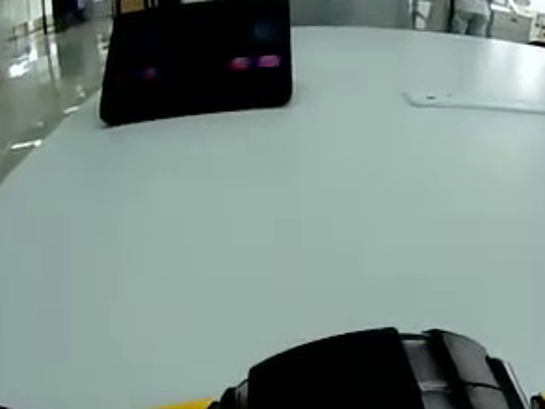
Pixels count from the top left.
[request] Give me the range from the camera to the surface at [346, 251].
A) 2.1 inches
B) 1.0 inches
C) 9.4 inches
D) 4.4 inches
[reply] C) 9.4 inches
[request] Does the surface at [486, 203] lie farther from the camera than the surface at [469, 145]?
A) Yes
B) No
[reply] B) No
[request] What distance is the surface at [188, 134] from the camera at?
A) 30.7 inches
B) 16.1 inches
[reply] B) 16.1 inches
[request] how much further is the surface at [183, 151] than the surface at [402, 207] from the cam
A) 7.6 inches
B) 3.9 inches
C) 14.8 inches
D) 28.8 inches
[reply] B) 3.9 inches
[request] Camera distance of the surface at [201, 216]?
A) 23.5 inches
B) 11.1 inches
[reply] B) 11.1 inches
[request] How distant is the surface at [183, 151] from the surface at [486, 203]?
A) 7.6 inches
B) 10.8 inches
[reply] B) 10.8 inches
